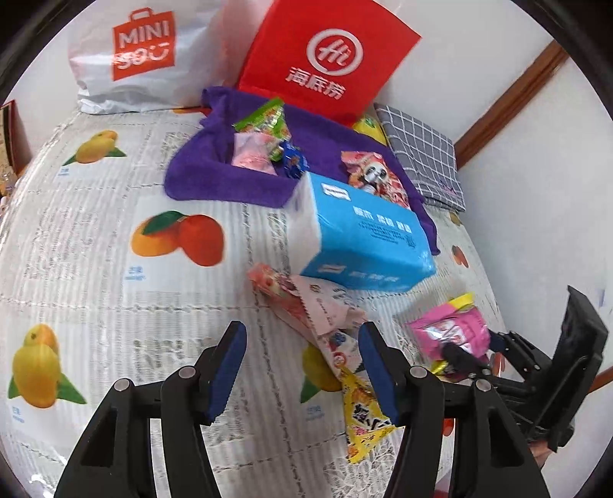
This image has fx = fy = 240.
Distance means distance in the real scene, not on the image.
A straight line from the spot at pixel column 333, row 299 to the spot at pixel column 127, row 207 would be 19.9 cm long.
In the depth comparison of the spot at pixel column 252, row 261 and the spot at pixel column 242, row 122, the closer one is the spot at pixel column 252, row 261.
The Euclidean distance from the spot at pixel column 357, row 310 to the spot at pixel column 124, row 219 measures 21.8 cm.
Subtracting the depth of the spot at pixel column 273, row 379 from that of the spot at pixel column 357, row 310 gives 3.5 cm.
